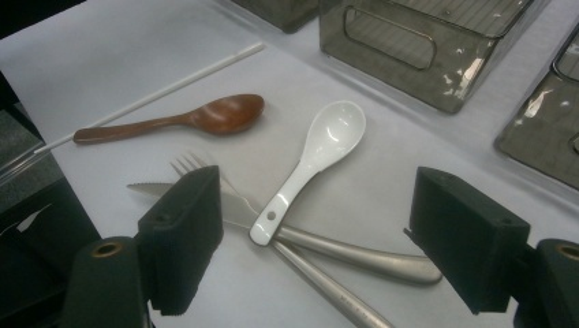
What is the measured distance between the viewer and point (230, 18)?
36.0 cm

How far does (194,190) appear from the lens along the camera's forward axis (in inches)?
3.16

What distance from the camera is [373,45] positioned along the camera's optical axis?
0.838ft

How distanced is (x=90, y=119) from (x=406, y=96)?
1.004ft

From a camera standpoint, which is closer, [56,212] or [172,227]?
[172,227]

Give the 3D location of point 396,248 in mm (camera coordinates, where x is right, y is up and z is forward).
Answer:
(73, -57, 201)

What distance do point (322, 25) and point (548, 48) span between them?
216mm

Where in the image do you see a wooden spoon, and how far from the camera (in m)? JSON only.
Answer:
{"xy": [198, 115], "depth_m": 0.261}

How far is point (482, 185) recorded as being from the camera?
0.217m

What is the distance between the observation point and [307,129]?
26.1 centimetres

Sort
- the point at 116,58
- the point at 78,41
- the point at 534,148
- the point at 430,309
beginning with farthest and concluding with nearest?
the point at 78,41 → the point at 116,58 → the point at 534,148 → the point at 430,309

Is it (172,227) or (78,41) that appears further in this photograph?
(78,41)

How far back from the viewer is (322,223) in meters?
0.215

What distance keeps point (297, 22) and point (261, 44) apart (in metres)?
0.047

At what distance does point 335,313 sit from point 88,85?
0.336 metres

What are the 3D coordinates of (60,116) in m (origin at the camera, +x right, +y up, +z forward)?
(-0.233, 0.048, 0.300)

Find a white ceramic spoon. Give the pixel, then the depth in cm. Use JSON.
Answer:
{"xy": [321, 152], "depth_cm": 23.0}

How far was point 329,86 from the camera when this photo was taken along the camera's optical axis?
0.285 m

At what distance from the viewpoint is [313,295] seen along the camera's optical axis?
19.0 centimetres

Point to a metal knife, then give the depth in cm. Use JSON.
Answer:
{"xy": [355, 252], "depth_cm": 19.4}
